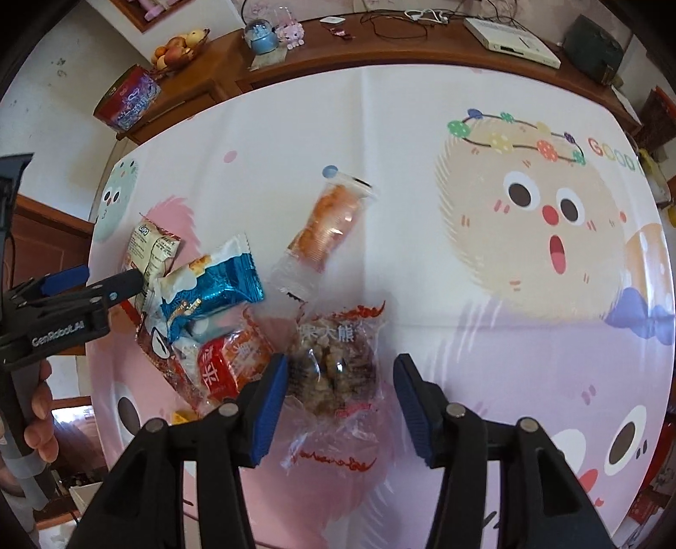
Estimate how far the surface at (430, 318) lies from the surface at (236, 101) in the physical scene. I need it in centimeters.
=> 25.4 cm
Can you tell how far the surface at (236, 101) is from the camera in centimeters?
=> 20.1 cm
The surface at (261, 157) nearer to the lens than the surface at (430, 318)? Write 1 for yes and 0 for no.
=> 0
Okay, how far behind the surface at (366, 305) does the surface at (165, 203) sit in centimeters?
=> 5.1 cm
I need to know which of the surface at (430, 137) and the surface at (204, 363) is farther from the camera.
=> The surface at (430, 137)
